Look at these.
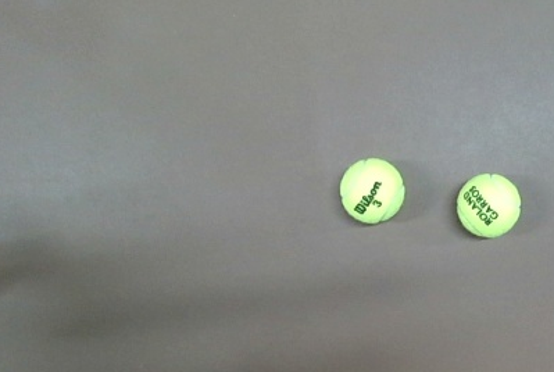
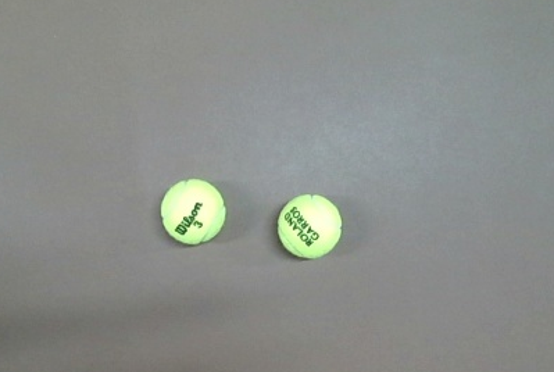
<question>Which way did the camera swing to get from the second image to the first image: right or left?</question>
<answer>left</answer>
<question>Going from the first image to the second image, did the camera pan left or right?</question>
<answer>right</answer>
